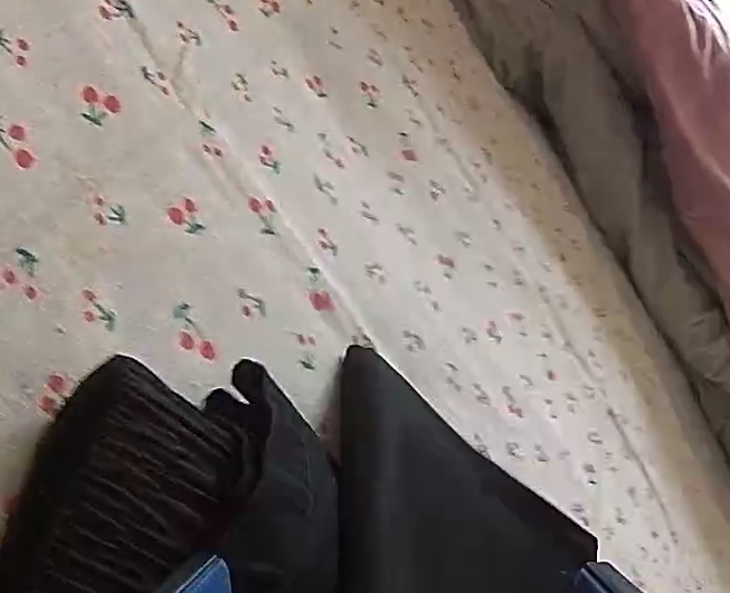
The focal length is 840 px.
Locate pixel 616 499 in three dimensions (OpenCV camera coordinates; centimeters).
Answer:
(15.3, 12.1, 48.0)

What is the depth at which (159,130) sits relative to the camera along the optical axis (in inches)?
10.20

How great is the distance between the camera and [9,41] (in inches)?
8.54

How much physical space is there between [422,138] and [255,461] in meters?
0.28

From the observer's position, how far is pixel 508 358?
42.5cm

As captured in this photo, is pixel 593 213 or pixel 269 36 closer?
pixel 269 36

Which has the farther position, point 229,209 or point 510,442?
point 510,442

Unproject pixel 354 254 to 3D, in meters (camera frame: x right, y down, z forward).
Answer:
(-0.004, -0.017, 0.335)

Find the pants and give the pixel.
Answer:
(428, 571)

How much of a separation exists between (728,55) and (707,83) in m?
0.06

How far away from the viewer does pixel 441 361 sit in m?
0.36

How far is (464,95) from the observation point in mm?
538

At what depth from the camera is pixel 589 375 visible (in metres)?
0.53

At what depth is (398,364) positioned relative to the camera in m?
0.33

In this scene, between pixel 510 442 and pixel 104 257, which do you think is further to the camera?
pixel 510 442

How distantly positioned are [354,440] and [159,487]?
99 millimetres

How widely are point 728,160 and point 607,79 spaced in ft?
0.47

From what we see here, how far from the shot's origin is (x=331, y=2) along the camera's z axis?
1.359 ft
